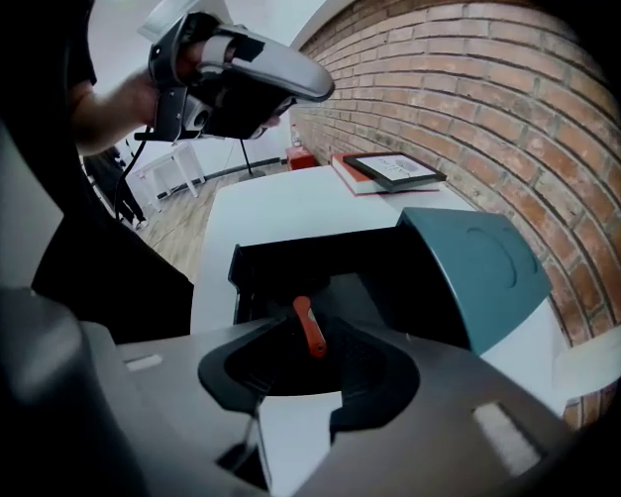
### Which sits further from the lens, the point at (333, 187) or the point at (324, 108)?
The point at (324, 108)

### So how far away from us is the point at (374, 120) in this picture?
18.7 in

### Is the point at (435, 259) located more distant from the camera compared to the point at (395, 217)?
No

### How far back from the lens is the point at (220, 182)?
73.4 in

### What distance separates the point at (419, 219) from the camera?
5.3 in

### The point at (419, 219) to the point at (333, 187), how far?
8.2 in

